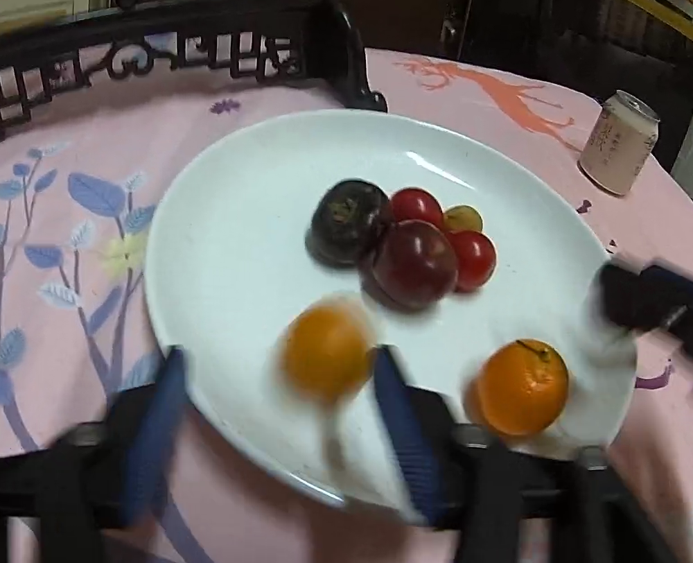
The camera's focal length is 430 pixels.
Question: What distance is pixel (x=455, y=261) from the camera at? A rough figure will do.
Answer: 0.20 metres

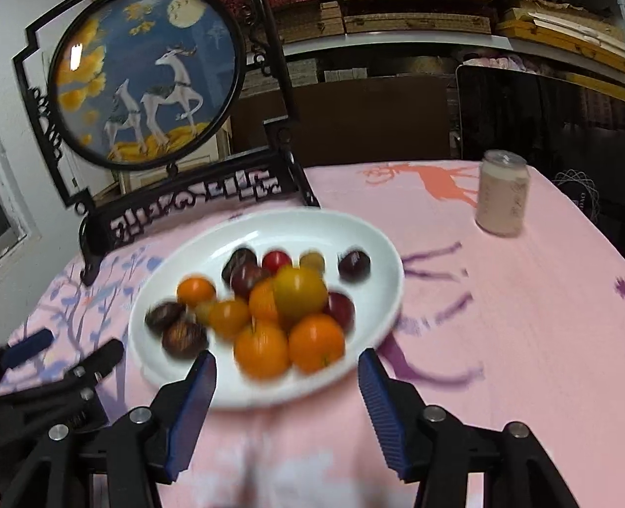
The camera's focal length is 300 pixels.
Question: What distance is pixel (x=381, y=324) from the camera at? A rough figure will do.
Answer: 0.20 metres

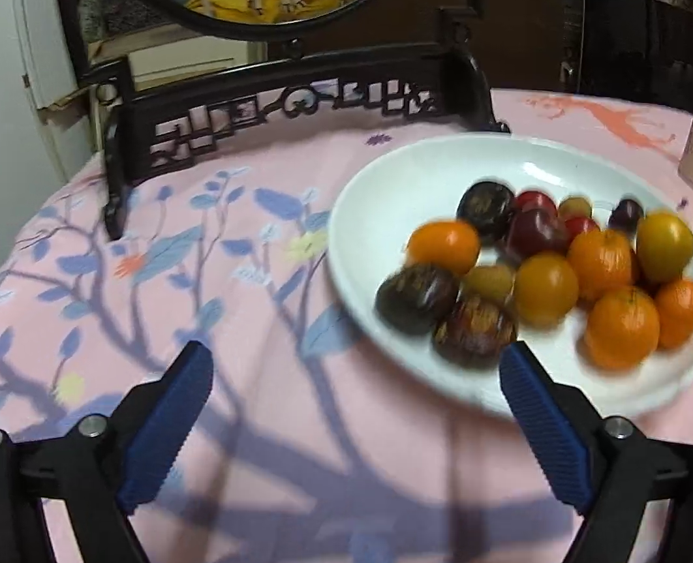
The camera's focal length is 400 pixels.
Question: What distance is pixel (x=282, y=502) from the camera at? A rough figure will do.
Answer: 0.15 metres

